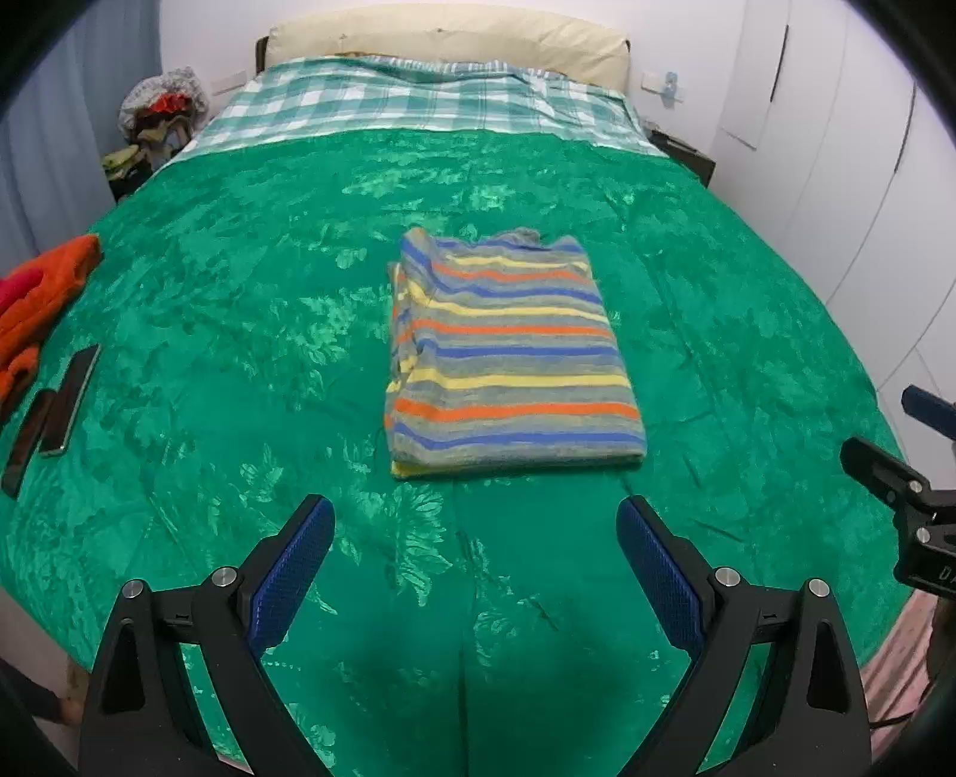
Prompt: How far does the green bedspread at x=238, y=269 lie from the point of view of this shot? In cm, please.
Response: 35.6cm

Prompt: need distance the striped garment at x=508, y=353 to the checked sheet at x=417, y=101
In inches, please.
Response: 46.8in

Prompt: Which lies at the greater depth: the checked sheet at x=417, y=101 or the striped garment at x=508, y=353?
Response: The checked sheet

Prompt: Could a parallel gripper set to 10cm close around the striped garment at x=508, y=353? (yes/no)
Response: No

